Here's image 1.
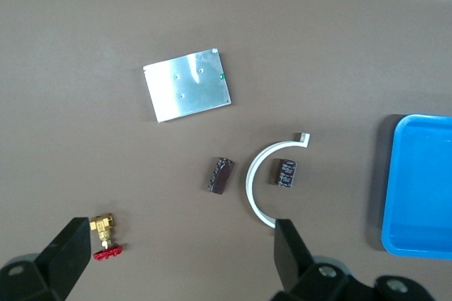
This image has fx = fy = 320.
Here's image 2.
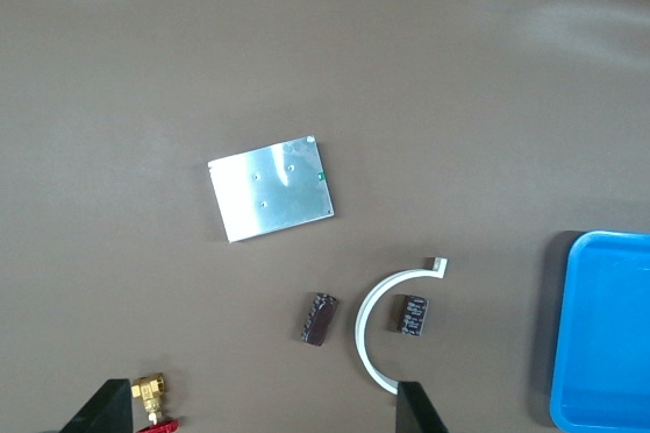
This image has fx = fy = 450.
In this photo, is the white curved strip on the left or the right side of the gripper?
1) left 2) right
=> 2)
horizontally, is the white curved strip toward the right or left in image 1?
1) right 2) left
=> 1)
